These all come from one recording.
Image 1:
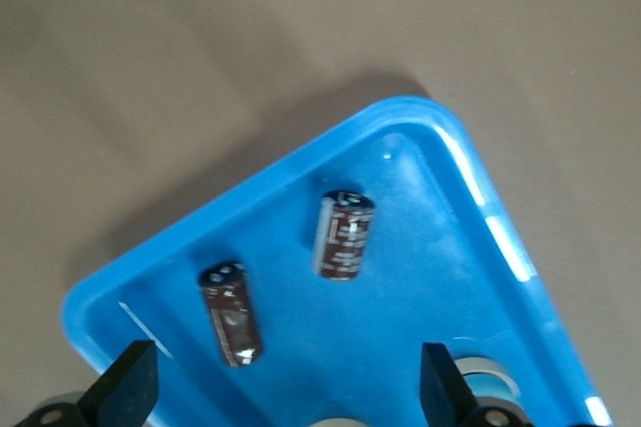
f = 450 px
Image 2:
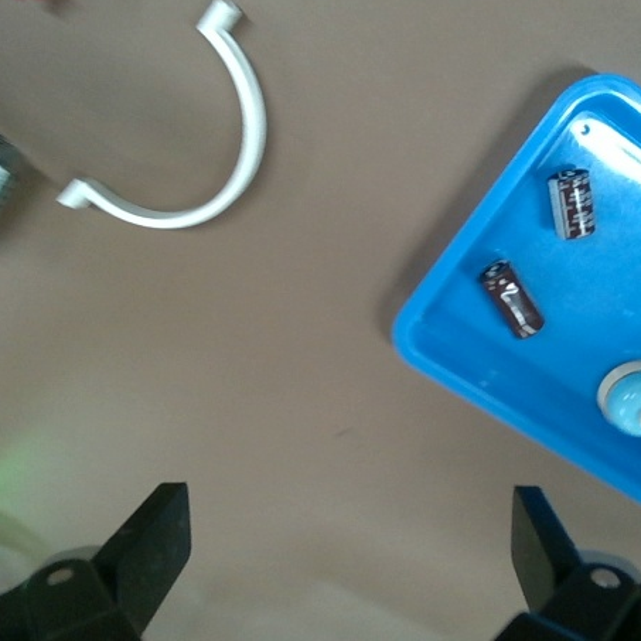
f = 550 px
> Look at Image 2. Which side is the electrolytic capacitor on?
right
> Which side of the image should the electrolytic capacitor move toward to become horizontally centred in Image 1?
right
